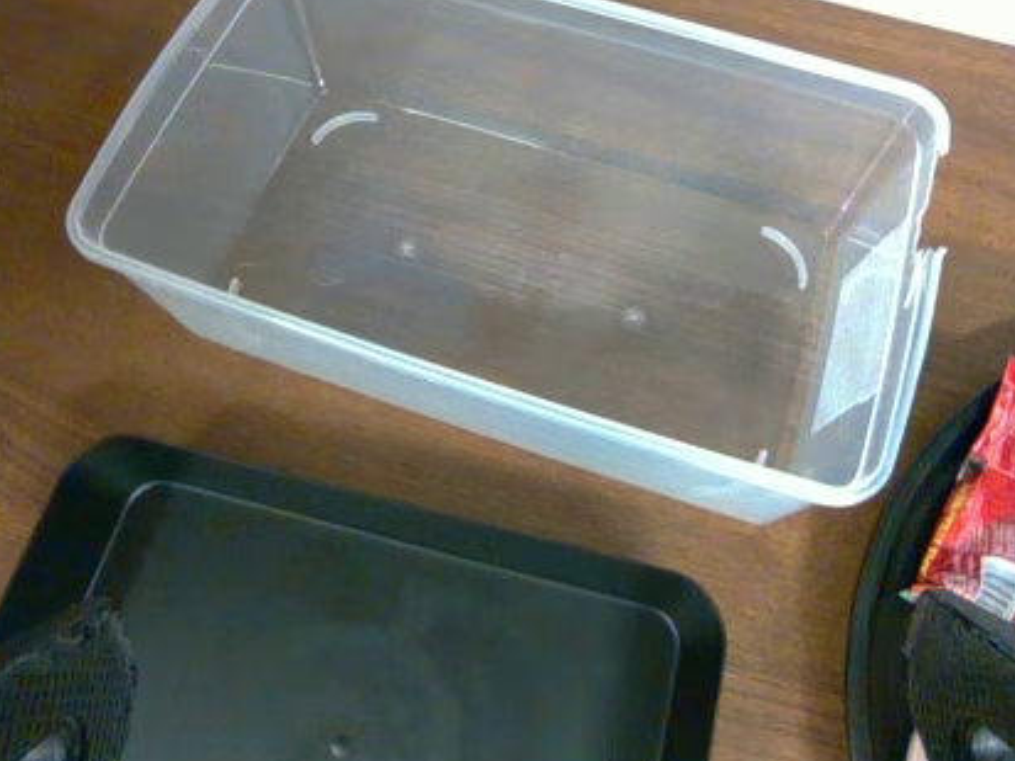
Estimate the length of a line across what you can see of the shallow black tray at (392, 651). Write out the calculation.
Real size ~ 27.4 cm
Opposite edges: (9, 587), (705, 760)
Size in pixels = sqrt((705 - 9)**2 + (760 - 587)**2) = 717 px
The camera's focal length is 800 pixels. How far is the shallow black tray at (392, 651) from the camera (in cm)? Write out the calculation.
Depth = focal length * real size / size in pixels = 800 * 27.4 / 717 = 30.6 cm
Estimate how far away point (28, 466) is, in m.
0.362
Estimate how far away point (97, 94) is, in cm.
45.0
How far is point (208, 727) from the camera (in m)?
0.318
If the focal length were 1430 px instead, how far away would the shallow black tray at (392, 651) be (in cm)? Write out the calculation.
Depth = focal length * real size / size in pixels = 1430 * 27.4 / 717 = 54.6 cm
